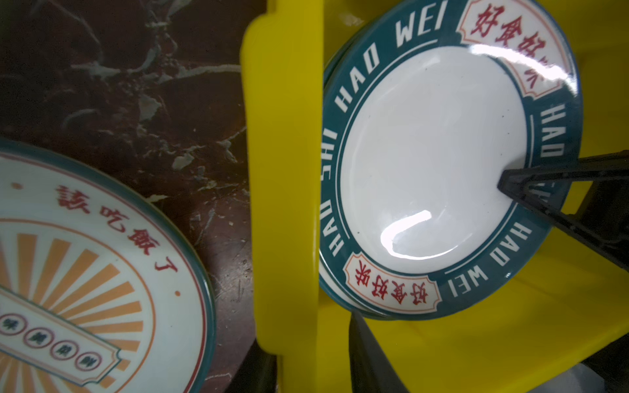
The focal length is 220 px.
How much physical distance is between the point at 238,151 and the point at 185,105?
3.8cm

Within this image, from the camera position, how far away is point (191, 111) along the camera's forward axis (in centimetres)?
13.3

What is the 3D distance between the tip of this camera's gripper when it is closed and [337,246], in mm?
51

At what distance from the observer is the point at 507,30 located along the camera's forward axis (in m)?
0.13

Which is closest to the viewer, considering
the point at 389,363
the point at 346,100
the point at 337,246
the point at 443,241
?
the point at 389,363

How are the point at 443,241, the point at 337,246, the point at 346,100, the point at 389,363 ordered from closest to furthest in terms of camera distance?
1. the point at 389,363
2. the point at 346,100
3. the point at 337,246
4. the point at 443,241

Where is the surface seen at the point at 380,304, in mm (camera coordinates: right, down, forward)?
(46, 71, 155)

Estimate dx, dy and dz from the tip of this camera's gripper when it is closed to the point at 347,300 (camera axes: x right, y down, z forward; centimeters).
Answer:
(2.2, 1.3, 5.1)

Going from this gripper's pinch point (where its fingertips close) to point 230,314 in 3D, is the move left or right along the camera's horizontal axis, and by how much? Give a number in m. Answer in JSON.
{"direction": "left", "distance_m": 0.063}

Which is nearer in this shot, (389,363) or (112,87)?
(389,363)

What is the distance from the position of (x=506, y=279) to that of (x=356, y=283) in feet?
0.41

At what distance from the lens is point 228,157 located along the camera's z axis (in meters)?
0.14

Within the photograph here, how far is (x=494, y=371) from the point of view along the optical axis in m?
0.14

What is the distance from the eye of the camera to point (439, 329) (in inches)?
6.52

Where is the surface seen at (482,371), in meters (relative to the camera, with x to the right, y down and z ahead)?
(0.105, 0.103, 0.138)

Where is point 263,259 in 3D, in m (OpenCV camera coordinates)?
(-0.015, 0.017, 0.063)

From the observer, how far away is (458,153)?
155 mm

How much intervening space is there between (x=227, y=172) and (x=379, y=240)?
113mm

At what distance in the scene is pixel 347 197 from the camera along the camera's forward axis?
0.14 m

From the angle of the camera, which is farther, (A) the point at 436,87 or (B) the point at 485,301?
(B) the point at 485,301

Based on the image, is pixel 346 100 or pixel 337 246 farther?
pixel 337 246

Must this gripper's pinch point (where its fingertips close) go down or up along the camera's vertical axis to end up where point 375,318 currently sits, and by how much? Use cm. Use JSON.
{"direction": "down", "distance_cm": 3.0}

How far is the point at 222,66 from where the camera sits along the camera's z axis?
0.13 metres

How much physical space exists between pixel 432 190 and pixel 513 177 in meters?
0.06

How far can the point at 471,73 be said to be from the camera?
0.452 feet

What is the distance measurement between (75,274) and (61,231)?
2.5 cm

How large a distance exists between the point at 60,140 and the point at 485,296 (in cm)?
28.9
